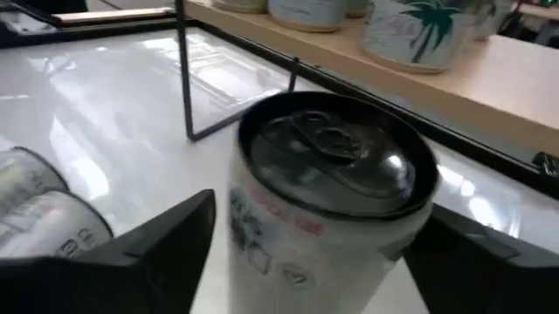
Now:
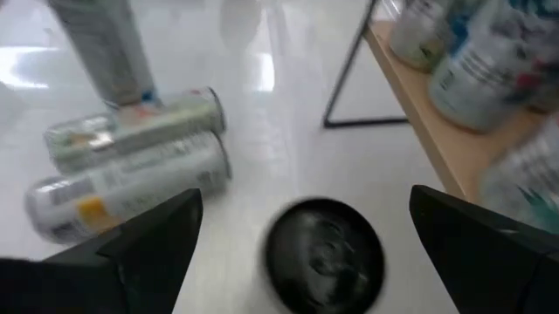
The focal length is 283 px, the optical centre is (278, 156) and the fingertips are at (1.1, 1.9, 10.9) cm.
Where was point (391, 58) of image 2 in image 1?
[225, 11]
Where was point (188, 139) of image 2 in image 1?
[22, 210]
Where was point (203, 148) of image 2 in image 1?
[48, 211]
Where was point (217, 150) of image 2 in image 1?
[76, 206]
